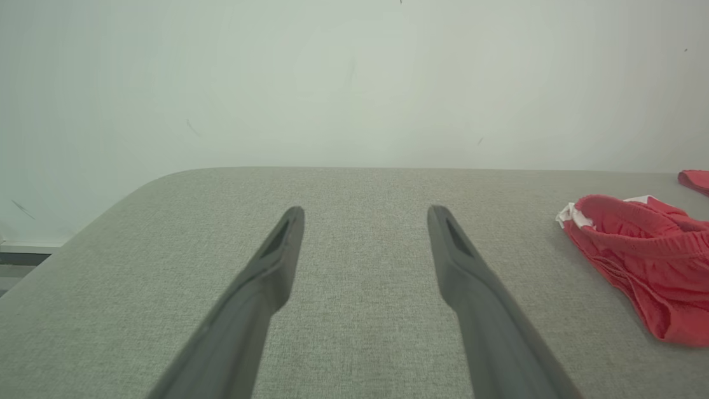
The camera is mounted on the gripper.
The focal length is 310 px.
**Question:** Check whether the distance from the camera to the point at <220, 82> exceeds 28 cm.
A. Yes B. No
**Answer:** A

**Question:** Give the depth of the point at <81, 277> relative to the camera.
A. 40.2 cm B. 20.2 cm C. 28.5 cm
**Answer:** C

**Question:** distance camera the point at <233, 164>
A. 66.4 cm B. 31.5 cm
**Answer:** A

